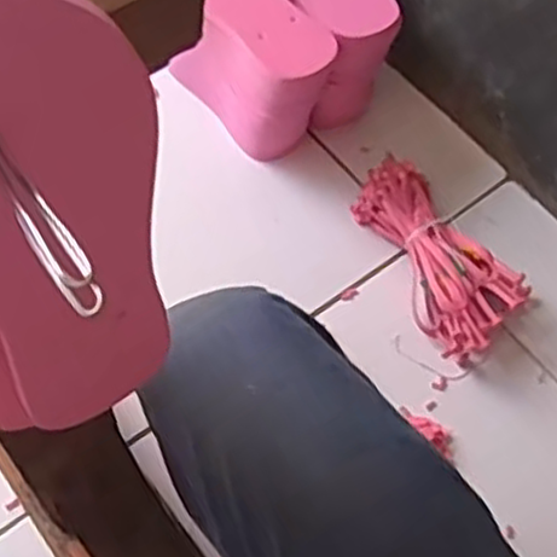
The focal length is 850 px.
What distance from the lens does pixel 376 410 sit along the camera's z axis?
48.8cm

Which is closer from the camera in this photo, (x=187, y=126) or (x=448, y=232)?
(x=448, y=232)

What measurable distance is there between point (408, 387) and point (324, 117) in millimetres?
300

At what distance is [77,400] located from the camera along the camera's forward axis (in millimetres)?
385

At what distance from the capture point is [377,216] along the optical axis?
0.870 metres

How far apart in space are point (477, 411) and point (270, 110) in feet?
1.145

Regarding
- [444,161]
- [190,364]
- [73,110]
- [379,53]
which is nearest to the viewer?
[73,110]

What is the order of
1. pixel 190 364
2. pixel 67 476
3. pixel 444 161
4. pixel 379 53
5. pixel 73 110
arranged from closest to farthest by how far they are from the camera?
pixel 73 110, pixel 190 364, pixel 67 476, pixel 379 53, pixel 444 161

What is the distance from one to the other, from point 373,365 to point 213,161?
289mm

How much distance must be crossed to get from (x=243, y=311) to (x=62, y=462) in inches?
6.28

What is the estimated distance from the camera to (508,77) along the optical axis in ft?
2.823

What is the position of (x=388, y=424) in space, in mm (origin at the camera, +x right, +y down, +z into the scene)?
(61, 81, 486)

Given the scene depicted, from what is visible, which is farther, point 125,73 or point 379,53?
point 379,53

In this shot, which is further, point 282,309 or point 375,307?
point 375,307

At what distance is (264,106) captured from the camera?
843mm

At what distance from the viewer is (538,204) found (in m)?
0.913

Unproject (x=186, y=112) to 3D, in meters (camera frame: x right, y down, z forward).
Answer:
(-0.104, -0.188, 0.958)

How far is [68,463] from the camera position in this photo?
1.766 ft

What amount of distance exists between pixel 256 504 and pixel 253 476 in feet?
0.051

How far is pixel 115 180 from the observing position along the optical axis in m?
0.311

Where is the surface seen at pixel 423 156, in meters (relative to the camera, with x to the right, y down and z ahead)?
(0.155, -0.132, 0.927)

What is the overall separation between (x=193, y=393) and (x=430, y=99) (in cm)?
59.8

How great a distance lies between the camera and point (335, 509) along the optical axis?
0.441 metres
